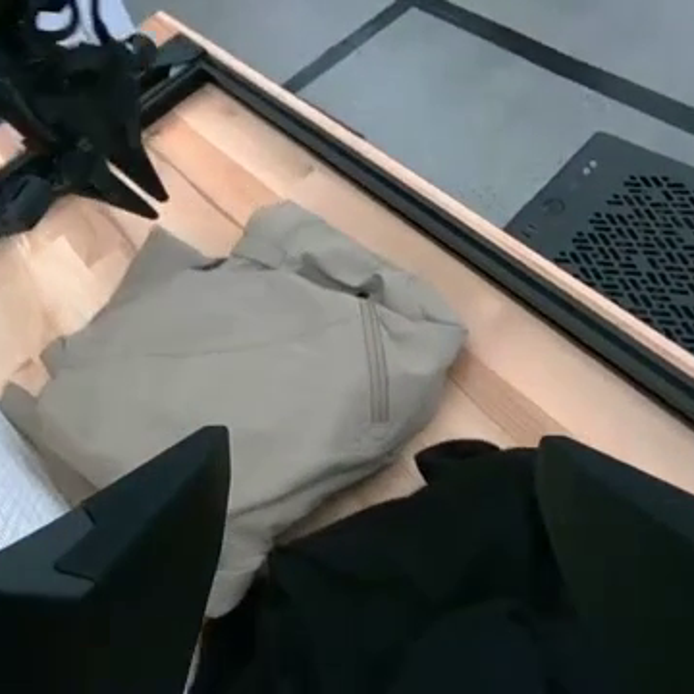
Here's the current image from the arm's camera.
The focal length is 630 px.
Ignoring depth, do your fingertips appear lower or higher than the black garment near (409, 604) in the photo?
Higher.
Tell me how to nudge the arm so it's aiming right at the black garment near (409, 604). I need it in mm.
28 mm to the right and 162 mm down.
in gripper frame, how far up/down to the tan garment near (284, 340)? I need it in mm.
88 mm down.
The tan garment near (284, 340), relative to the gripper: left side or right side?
Left.
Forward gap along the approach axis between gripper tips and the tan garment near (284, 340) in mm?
307 mm.
